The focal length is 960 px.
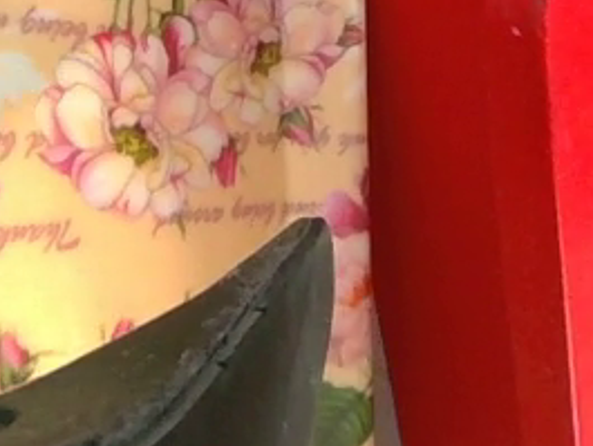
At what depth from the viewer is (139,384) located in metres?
0.090

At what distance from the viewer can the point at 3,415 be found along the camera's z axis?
85 mm

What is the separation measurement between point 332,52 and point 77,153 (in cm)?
6.1

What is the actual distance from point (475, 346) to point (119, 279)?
85mm

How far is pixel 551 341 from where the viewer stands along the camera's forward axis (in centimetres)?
17.6

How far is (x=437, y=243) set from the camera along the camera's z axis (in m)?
0.225

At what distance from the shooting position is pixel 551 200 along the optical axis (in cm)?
16.7

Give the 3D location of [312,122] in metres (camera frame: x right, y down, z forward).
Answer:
(0.004, -0.022, 0.213)

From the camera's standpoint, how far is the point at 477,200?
213 mm

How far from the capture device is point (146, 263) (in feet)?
0.620

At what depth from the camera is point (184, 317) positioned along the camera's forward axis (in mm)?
108

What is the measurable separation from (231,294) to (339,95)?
0.106 metres

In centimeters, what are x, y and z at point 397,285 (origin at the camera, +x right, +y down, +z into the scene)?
(2.5, 1.5, 23.9)

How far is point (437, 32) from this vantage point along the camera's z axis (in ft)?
0.670

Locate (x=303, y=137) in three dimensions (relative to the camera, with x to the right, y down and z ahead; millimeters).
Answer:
(2, -19, 214)

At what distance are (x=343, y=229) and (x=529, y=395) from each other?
0.183ft
